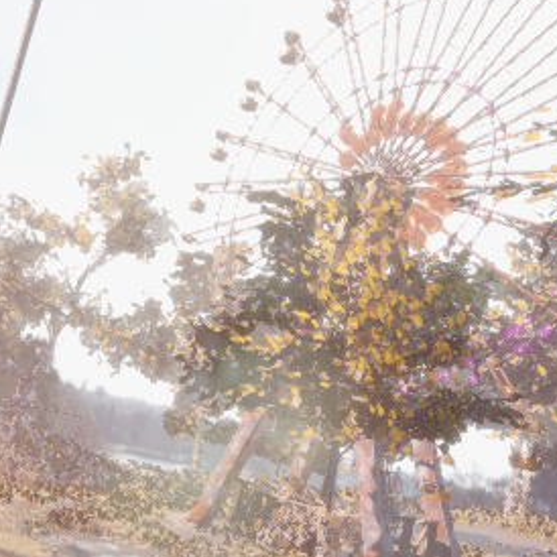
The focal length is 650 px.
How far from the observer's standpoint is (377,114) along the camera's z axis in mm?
52715

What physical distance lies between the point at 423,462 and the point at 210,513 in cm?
1515

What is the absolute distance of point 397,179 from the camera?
169ft

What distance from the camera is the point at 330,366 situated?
81.2ft

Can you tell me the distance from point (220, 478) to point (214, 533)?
4.56 m

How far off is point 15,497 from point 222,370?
60.0 ft

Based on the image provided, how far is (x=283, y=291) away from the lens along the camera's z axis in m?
26.8

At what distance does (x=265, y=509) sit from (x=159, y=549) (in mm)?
17104

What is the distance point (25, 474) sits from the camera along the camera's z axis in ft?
174

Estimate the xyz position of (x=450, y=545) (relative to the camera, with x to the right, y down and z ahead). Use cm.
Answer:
(1067, 1729, 4210)

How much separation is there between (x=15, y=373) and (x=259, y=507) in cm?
3267

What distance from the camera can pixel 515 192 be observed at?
25.0 metres

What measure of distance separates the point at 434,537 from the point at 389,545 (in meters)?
5.71

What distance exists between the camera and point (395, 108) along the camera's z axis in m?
51.5

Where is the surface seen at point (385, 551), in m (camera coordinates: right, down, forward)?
(5.70, 15.33, 36.04)

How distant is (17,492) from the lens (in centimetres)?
3724

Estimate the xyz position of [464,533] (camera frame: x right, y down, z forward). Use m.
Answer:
(18.33, 26.18, 67.01)

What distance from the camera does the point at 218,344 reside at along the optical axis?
31.4m
